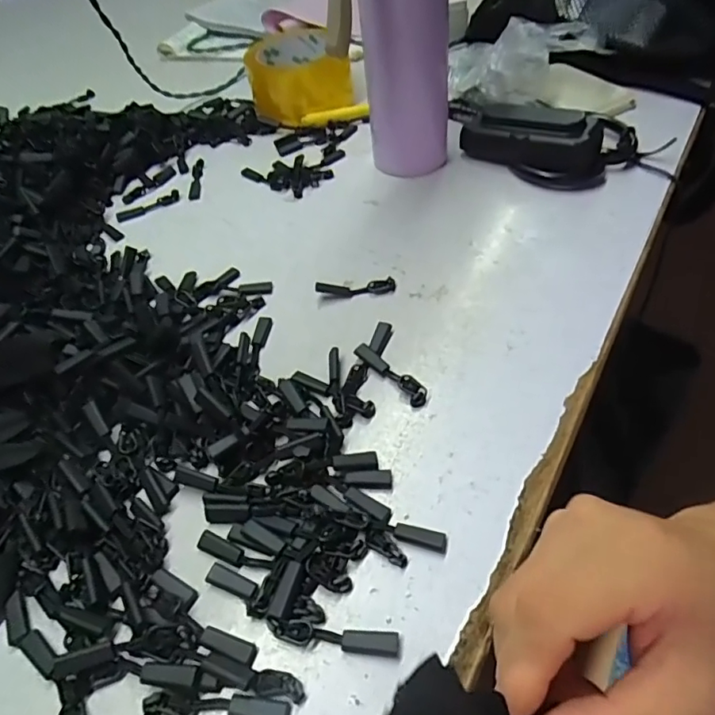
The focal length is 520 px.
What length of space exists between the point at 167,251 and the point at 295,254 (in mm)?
105

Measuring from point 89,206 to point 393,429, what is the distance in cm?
33.8

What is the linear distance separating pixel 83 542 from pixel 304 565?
11.0 centimetres

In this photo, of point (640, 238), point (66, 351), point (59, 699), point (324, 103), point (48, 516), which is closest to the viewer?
point (59, 699)

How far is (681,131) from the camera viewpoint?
1.581ft

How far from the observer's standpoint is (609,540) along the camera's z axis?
16.2 centimetres

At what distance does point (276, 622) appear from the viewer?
0.226m

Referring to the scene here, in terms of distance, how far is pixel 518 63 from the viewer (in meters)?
0.458

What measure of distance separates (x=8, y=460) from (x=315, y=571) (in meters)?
0.175

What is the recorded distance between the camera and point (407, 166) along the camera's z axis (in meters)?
0.447

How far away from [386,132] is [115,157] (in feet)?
0.815

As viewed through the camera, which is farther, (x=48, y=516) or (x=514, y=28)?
(x=514, y=28)

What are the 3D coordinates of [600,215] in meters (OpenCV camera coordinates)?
(0.180, -0.105, 0.388)

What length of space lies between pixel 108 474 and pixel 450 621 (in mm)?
187

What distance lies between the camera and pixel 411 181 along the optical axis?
0.445 m

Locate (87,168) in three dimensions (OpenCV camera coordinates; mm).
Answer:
(-234, -164, 455)

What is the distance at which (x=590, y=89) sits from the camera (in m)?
0.486

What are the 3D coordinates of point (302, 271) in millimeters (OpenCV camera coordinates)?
(-40, -63, 381)

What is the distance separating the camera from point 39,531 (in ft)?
0.847

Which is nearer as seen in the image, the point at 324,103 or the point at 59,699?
the point at 59,699

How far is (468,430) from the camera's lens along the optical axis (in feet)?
0.933

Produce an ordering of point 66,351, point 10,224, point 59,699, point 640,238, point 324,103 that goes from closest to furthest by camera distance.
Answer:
1. point 59,699
2. point 66,351
3. point 640,238
4. point 10,224
5. point 324,103
